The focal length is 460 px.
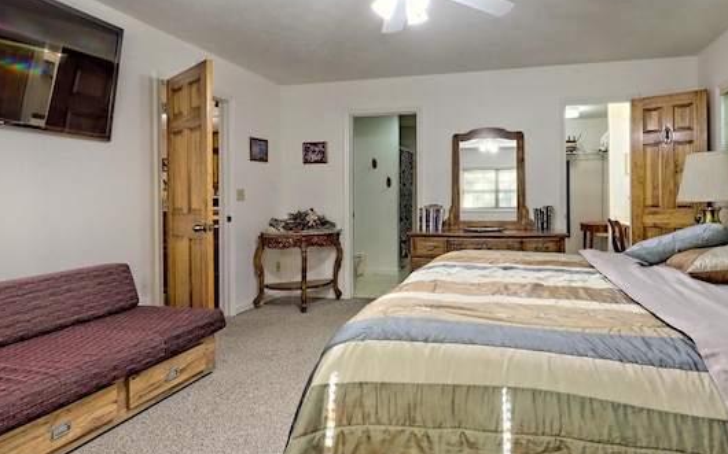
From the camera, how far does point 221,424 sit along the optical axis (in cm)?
225

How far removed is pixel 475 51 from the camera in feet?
13.1

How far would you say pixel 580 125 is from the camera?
265 inches

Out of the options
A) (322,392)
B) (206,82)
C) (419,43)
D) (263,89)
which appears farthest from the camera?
(263,89)

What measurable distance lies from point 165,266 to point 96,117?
121 cm

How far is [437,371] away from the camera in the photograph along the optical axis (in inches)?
42.4

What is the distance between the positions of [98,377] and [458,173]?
3.68 m

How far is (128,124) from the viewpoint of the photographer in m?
3.27

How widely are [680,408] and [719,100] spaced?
3874 millimetres

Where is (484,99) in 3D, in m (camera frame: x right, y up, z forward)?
(1.23, 1.31, 4.69)

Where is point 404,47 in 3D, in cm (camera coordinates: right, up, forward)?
(34, 153, 389)

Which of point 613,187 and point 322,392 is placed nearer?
point 322,392

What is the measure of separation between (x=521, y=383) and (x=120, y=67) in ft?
10.8

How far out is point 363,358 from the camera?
3.71 ft

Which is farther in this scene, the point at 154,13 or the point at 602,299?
the point at 154,13

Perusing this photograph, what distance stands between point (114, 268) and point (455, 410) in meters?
2.47

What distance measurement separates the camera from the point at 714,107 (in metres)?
3.84

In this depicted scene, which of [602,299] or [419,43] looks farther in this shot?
[419,43]

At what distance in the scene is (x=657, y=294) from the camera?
1.56m

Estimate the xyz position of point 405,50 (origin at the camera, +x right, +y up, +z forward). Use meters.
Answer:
(0.36, 1.53, 3.97)

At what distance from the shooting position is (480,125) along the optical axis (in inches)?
186

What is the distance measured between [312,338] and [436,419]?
2.74m

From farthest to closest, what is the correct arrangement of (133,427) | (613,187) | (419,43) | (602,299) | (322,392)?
(613,187) > (419,43) > (133,427) > (602,299) > (322,392)
